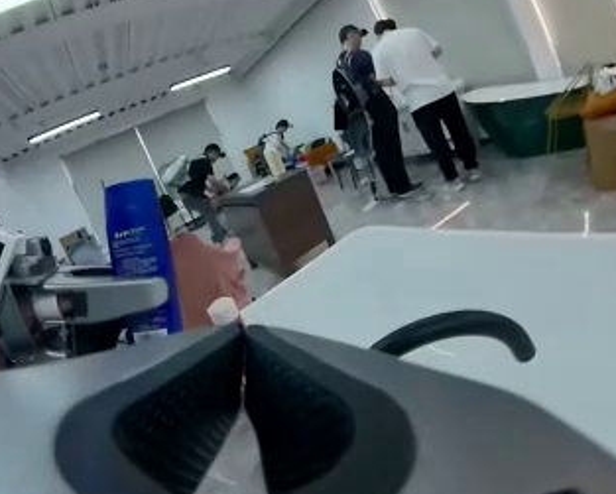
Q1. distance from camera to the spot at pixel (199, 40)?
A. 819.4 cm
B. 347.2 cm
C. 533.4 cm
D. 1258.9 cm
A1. B.

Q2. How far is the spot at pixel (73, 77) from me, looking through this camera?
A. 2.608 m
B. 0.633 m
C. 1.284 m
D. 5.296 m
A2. A.

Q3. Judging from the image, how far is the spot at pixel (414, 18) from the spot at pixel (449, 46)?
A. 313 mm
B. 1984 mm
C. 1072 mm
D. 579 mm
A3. D.

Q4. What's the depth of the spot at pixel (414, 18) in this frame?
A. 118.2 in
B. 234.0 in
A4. A.

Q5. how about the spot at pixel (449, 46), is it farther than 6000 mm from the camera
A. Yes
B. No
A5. B.

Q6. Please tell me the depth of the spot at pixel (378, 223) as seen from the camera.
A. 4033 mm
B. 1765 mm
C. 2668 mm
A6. C.

